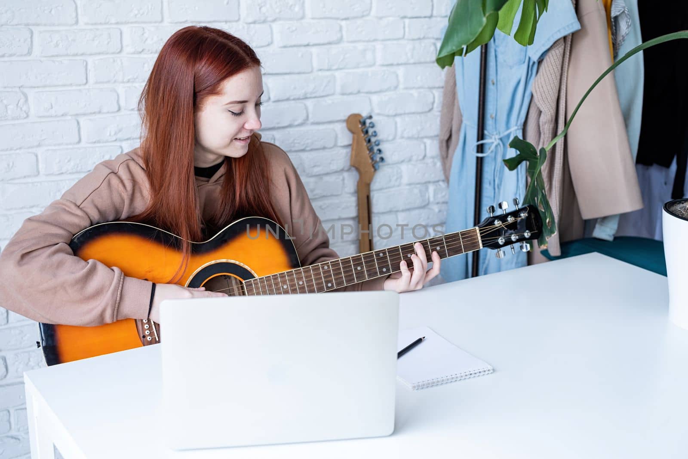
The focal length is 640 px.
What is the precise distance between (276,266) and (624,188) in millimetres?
1117

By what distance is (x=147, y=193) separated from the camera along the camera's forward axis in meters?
1.54

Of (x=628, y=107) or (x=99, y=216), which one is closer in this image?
(x=99, y=216)

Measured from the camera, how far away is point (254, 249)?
1504mm

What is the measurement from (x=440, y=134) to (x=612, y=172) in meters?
0.62

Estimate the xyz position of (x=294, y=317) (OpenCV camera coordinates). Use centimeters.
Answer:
(-6, 11, 81)

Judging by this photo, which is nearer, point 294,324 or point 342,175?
point 294,324

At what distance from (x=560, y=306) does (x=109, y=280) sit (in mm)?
953

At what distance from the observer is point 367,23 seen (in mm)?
2127

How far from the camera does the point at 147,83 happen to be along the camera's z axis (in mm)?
1585

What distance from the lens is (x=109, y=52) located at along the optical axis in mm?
1798

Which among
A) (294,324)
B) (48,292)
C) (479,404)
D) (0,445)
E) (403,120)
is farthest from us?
(403,120)

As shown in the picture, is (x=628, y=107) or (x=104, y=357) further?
(x=628, y=107)

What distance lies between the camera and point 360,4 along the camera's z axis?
6.88 feet

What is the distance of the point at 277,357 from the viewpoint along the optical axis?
0.82m

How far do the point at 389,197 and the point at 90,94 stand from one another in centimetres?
105

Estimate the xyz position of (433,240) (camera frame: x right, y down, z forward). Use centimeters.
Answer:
(21, 3, 150)

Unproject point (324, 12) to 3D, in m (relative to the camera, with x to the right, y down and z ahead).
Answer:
(-0.06, -0.69, 2.04)

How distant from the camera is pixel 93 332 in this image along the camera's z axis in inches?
55.2

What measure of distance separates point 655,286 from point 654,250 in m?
0.68

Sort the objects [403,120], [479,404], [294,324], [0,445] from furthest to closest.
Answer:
[403,120] → [0,445] → [479,404] → [294,324]

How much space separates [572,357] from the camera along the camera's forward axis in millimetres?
1095

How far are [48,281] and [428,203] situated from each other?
1.42 m
